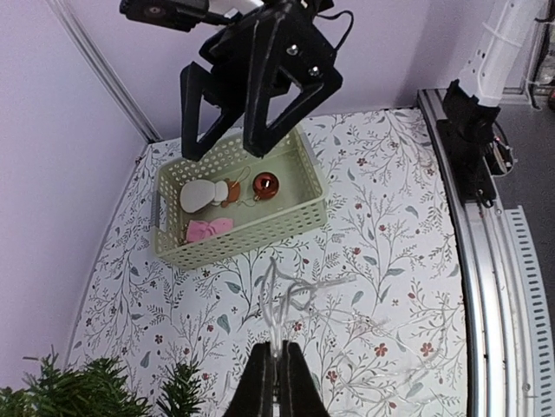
Pixel column 429, row 379 has a depth from the camera of 0.301 meters.
As the crow flies, pixel column 70, row 200 to pixel column 62, row 387 is 0.548 meters.
The straight-line distance between pixel column 251, row 63 and pixel column 51, row 82 is 0.607 meters.
From the lens, pixel column 42, row 103 is about 0.466 meters away.
The camera sees pixel column 70, row 200 at a depth of 0.548 meters.
The photo places pixel column 62, row 387 at a depth of 0.122 meters.
Looking through the camera, pixel column 323, row 151 is about 0.569 meters away.
